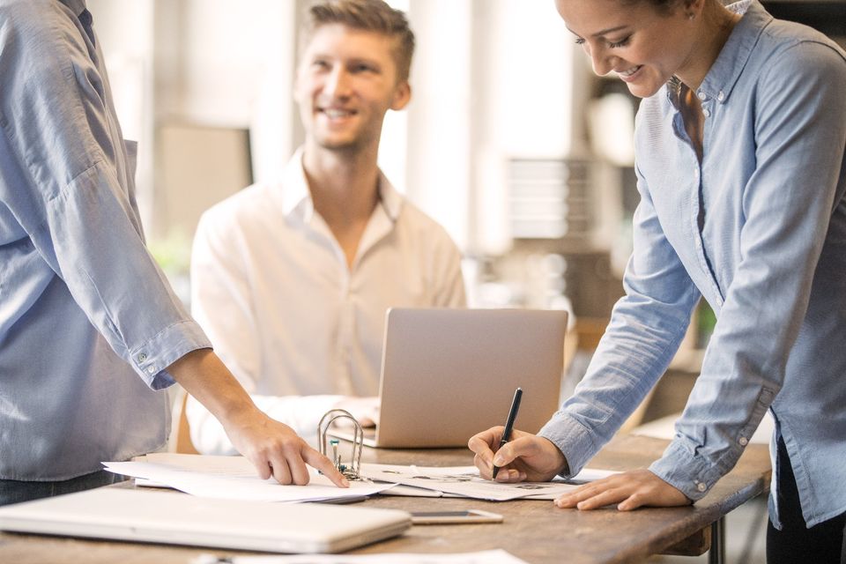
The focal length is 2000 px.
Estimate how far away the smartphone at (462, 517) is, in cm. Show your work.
Opposite edges: (411, 519), (502, 515)
Real size across the view ≈ 12.1 cm
Size in the image = √((502 − 411)² + (519 − 515)²) = 91 px
Depth = focal length × real size ÷ size in the image = 2000 × 12.1 ÷ 91 = 265.9 cm
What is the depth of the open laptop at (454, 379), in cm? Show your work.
Opposite edges: (381, 379), (563, 379)
Real size across the view ≈ 29.6 cm
Size in the image = 563 − 381 = 182 px
Depth = focal length × real size ÷ size in the image = 2000 × 29.6 ÷ 182 = 325.3 cm
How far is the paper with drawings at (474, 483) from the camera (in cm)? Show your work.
Opposite edges: (360, 467), (617, 471)
Real size across the view ≈ 37.4 cm
Size in the image = √((617 − 360)² + (471 − 467)²) = 257 px
Depth = focal length × real size ÷ size in the image = 2000 × 37.4 ÷ 257 = 291.1 cm
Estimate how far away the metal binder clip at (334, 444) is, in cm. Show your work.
Opposite edges: (345, 410), (345, 478)
Real size across the view ≈ 9.9 cm
Size in the image = 478 − 410 = 68 px
Depth = focal length × real size ÷ size in the image = 2000 × 9.9 ÷ 68 = 291.2 cm
